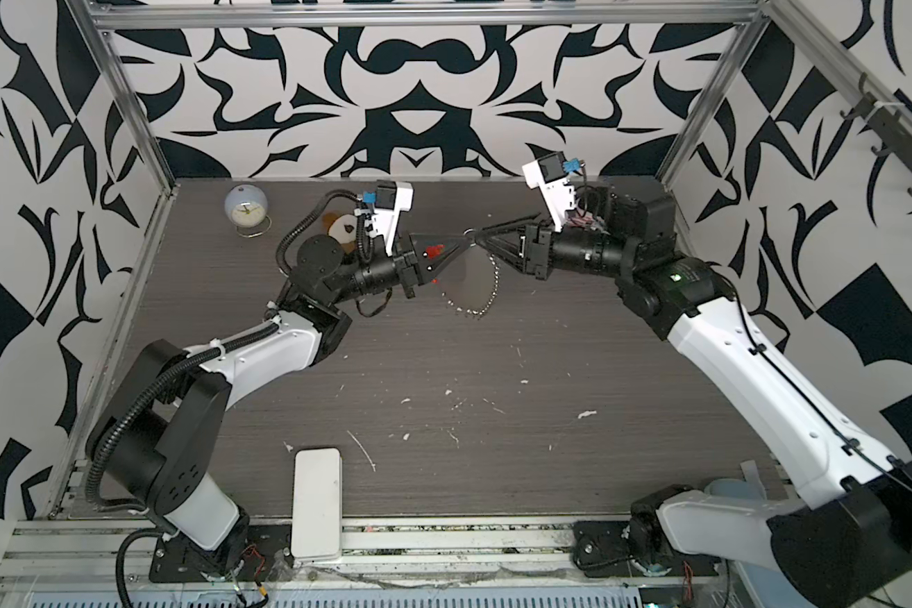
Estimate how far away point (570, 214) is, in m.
0.64
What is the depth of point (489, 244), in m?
0.68
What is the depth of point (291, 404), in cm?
90.4
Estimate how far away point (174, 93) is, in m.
1.10
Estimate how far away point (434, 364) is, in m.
0.94
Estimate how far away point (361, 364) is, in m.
0.96
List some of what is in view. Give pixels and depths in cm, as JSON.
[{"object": "white rectangular box", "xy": [318, 473], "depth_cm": 78.0}]
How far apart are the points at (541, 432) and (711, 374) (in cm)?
41.5
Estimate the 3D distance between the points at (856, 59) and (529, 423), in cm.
73.9
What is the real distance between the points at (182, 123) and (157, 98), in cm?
7.2
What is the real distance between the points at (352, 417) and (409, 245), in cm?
37.9
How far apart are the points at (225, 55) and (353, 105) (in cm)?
27.4
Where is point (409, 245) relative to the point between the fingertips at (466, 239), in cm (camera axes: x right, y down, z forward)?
-7.9, 0.7, -4.1
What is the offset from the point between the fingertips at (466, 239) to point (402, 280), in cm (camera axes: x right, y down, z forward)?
-8.7, 5.1, -4.2
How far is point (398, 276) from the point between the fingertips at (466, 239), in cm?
11.3
